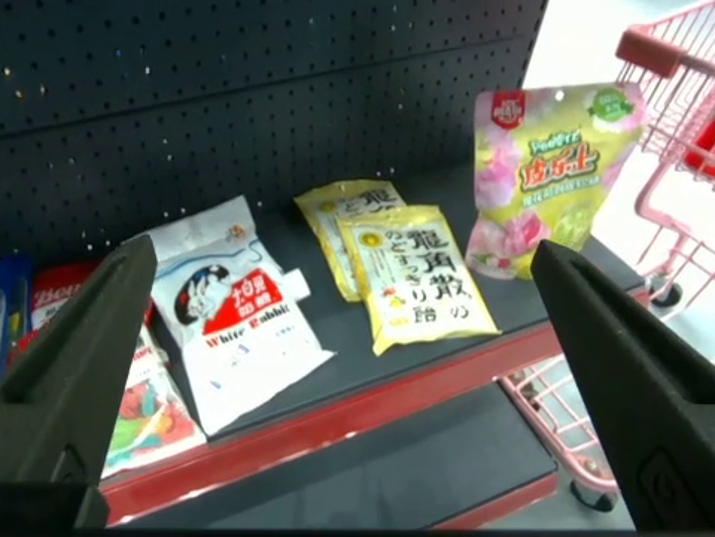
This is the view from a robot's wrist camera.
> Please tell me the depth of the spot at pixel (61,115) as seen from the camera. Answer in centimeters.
45.7 cm
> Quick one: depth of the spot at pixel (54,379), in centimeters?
7.8 cm
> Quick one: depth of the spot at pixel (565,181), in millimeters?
518 mm
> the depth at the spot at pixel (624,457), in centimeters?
9.5 cm
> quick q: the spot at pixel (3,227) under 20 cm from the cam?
no
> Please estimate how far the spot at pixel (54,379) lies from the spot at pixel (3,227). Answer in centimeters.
53.7 cm
